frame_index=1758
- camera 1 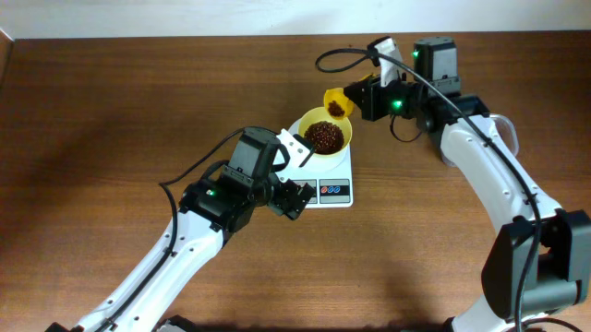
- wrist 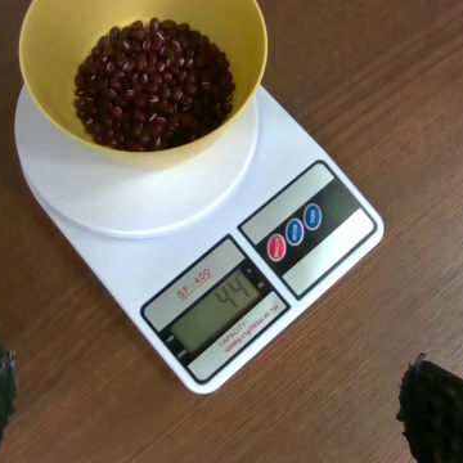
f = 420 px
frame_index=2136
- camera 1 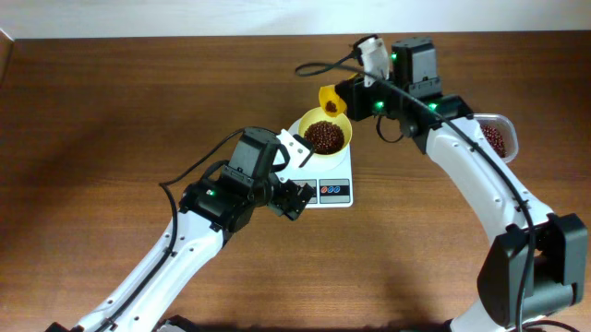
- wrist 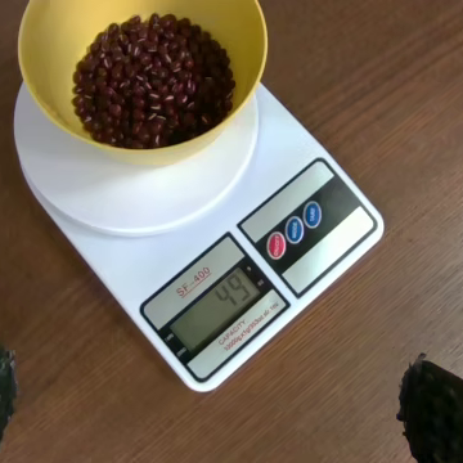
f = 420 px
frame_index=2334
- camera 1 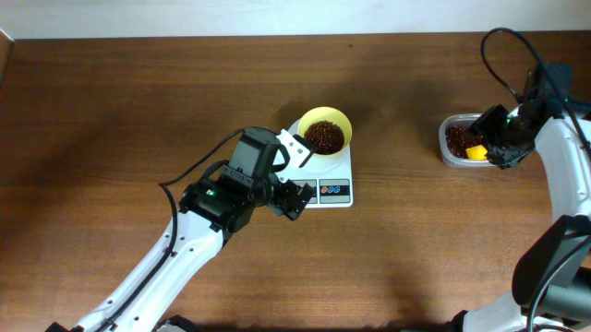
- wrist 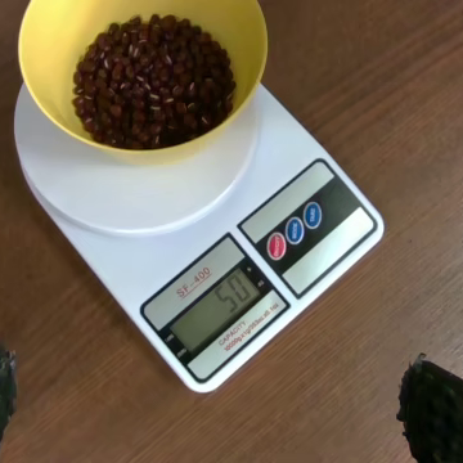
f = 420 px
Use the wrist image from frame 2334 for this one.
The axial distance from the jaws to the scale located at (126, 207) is 144mm.
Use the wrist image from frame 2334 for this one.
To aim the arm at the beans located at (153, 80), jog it 34mm left and 46mm up.
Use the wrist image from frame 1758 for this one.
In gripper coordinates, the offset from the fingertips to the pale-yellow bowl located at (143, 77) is 40mm left, 47mm up and 176mm forward.
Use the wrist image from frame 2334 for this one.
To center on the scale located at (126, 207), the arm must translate left.
